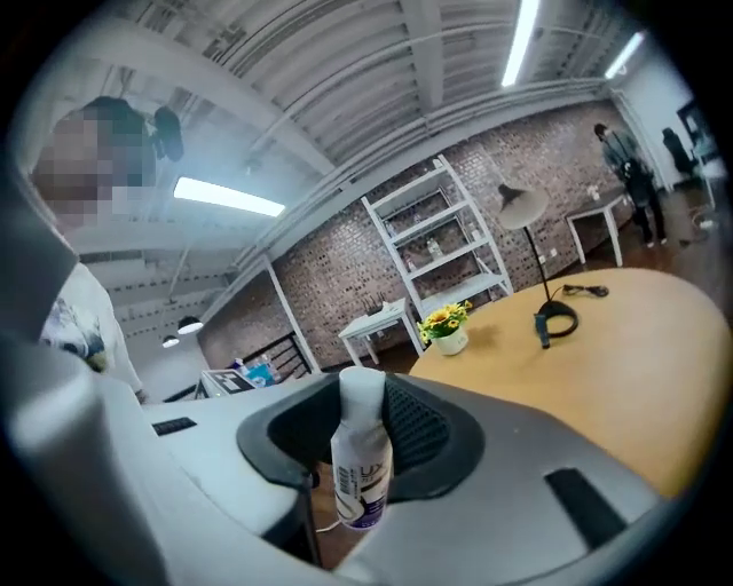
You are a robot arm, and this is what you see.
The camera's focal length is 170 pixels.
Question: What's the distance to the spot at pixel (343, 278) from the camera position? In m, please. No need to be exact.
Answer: As far as I can tell, the spot at pixel (343, 278) is 2.8 meters from the camera.

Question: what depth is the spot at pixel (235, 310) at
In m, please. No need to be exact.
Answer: The distance between the lens and the spot at pixel (235, 310) is 3.8 meters.

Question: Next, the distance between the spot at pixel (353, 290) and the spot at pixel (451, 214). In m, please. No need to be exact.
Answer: Measured in 3D, the distance from the spot at pixel (353, 290) to the spot at pixel (451, 214) is 1.8 meters.

